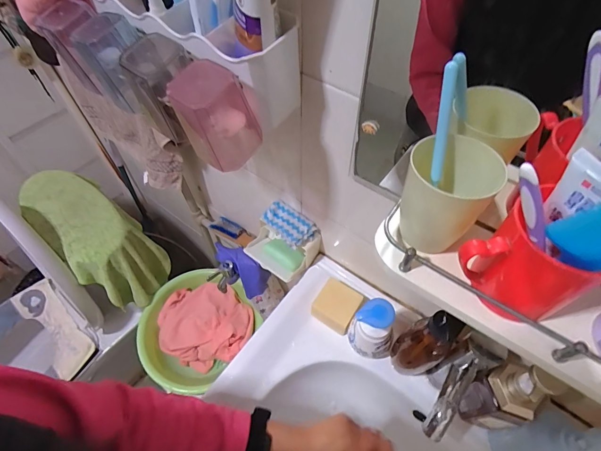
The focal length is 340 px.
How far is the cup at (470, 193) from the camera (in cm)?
34.2
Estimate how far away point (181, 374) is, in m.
0.929
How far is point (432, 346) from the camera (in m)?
0.468
